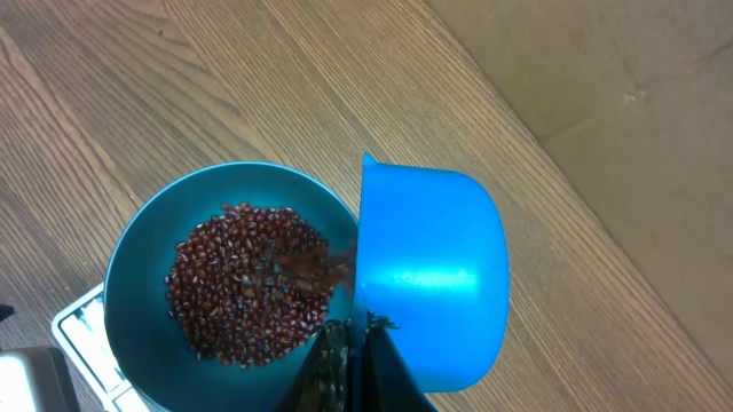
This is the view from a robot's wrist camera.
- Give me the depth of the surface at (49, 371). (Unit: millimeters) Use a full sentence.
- The surface at (49, 371) sits 121 mm from the camera.
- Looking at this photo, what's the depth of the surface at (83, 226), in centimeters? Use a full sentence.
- The depth of the surface at (83, 226) is 31.3 cm.
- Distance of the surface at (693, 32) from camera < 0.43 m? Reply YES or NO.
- YES
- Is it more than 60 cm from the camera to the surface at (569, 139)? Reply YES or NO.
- NO
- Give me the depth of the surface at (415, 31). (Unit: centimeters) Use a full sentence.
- The depth of the surface at (415, 31) is 42.1 cm.
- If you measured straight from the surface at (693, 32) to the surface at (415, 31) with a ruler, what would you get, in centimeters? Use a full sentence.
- The vector from the surface at (693, 32) to the surface at (415, 31) has a length of 24.9 cm.
